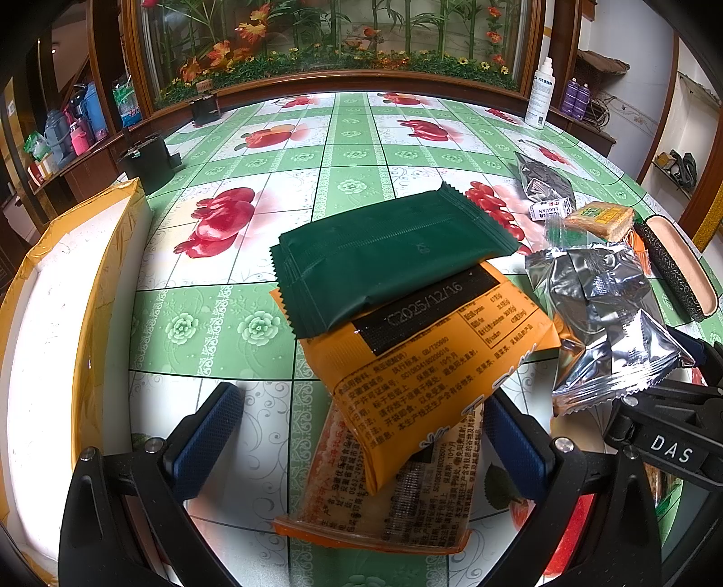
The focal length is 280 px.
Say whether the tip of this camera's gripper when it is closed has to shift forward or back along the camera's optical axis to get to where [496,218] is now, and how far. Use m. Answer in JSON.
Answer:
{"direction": "forward", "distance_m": 0.060}

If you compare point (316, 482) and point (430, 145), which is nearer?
point (316, 482)

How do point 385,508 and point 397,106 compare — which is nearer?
point 385,508

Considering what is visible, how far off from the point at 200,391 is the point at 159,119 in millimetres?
1437

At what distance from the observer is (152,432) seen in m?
0.098

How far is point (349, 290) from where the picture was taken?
86 mm

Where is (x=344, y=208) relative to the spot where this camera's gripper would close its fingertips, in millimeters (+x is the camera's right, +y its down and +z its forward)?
(-11, -104, 63)

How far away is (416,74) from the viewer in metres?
0.863

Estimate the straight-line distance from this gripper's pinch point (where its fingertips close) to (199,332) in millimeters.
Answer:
89

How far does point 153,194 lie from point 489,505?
38.5 cm

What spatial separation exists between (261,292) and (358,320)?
0.082m

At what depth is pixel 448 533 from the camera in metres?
0.063

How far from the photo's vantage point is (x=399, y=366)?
0.262 ft

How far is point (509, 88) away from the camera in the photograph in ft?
2.933

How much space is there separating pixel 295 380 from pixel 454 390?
2.83 inches

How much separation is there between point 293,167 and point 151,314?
182 millimetres

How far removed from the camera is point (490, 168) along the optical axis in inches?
9.84

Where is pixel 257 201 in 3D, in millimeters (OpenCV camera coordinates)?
(-83, -83, 204)

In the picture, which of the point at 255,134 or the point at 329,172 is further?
the point at 255,134

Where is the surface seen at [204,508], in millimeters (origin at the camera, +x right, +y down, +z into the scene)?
(-66, 87, 80)

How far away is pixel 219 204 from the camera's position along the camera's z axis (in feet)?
0.672

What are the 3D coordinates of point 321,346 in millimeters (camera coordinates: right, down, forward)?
(-12, 13, 84)

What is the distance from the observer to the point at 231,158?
265 mm

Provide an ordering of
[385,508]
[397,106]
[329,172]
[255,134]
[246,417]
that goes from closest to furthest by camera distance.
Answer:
[385,508], [246,417], [329,172], [255,134], [397,106]

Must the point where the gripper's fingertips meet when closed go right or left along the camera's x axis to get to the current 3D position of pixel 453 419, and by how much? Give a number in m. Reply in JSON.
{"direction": "right", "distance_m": 0.027}

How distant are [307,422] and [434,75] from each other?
4.379 ft

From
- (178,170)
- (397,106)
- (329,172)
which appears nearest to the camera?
(329,172)
